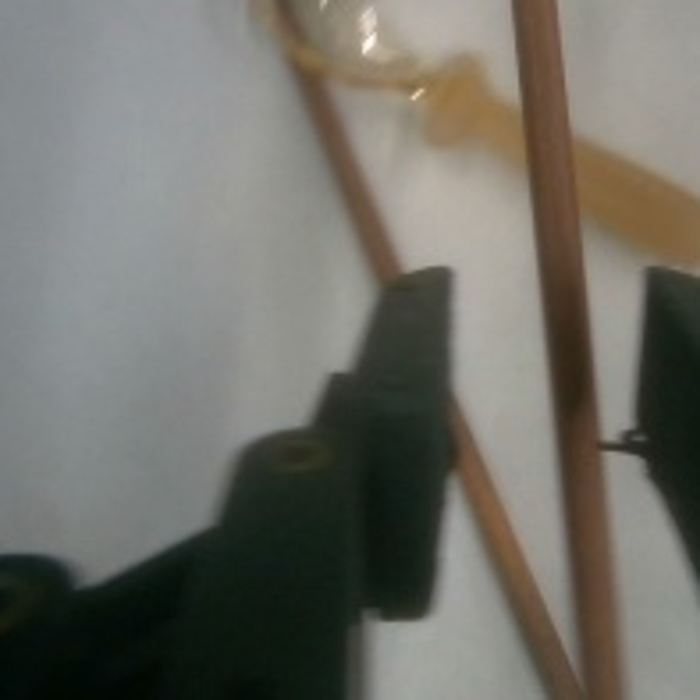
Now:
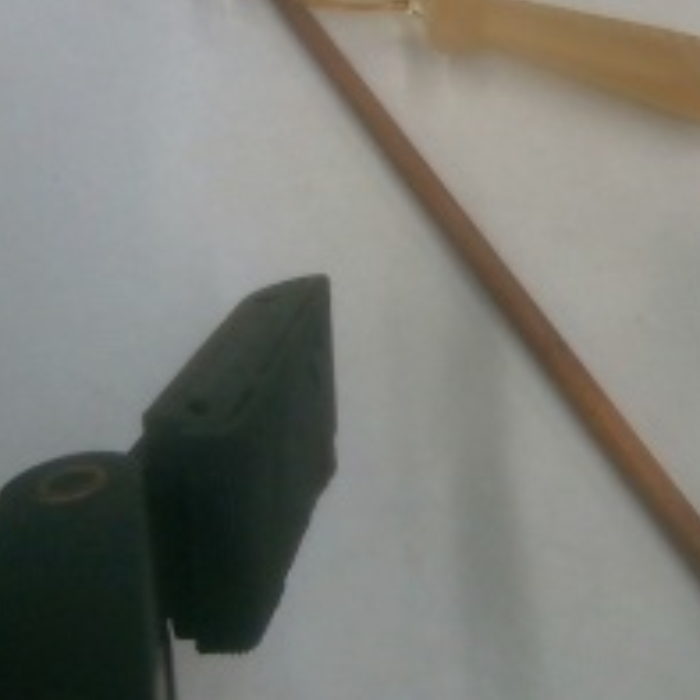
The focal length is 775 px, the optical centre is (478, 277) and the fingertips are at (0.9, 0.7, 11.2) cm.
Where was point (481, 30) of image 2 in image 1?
[474, 129]
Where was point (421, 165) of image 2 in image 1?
[384, 243]
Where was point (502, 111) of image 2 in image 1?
[476, 203]
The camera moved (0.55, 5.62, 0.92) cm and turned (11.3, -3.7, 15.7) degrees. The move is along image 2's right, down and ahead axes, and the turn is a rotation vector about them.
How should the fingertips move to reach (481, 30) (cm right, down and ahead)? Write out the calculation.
In image 1: (474, 129)
Lens distortion: small
Corrected for the turn = (474, 129) rotated by (-11.3, 3.7, -15.7) degrees = (505, 281)
Disparity in y = 281 - 30 = 251 px
Pixels from centre = 281 - 277 = 4 px
Depth = (focal length * move down - pixels from centre * move ahead) / disparity = (775 * 5.62 - 4 * 0.92) / 251 = (4355.5 - 3.68) / 251 = 4351.82 / 251 = 17.3 cm
Right of the camera = (x - centre x) * depth / focal length = (481 - 478) * 17.3 / 775 = 0.1 cm
Down from the camera = (y - centre y) * depth / focal length = (30 - 277) * 17.3 / 775 = -5.5 cm
Offset = (right, down, depth) - fingertips = (0.1, -5.5, 17.3) - (0.9, 0.7, 11.2) = (-0.8, -6.2, 6.1) cm
Between the fingers? no
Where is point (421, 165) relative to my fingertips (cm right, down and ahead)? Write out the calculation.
In image 1: (384, 243)
Lens distortion: small
Corrected for the turn = (384, 243) rotated by (-11.3, 3.7, -15.7) degrees = (448, 415)
Disparity in y = 415 - 165 = 250 px
Pixels from centre = 415 - 277 = 138 px
Depth = (focal length * move down - pixels from centre * move ahead) / disparity = (775 * 5.62 - 138 * 0.92) / 250 = (4355.5 - 126.96) / 250 = 4228.54 / 250 = 16.9 cm
Right of the camera = (x - centre x) * depth / focal length = (421 - 478) * 16.9 / 775 = -1.2 cm
Down from the camera = (y - centre y) * depth / focal length = (165 - 277) * 16.9 / 775 = -2.4 cm
Offset = (right, down, depth) - fingertips = (-1.2, -2.4, 16.9) - (0.9, 0.7, 11.2) = (-2.1, -3.1, 5.7) cm
Between the fingers? no
